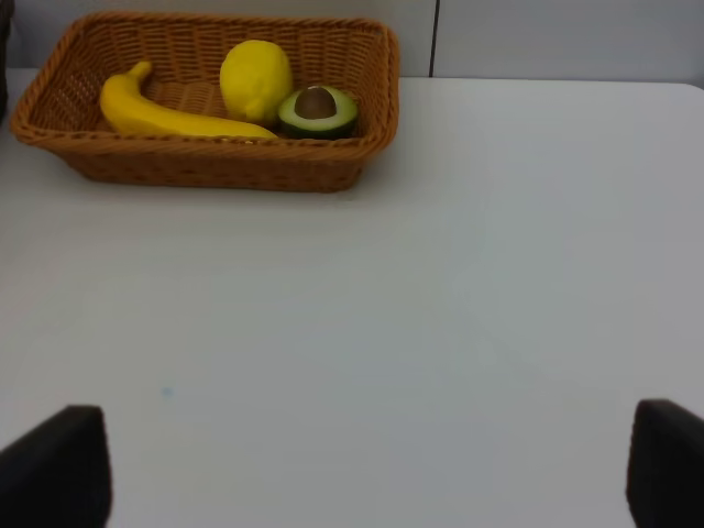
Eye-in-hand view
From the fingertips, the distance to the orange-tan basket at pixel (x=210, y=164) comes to 16.7 in.
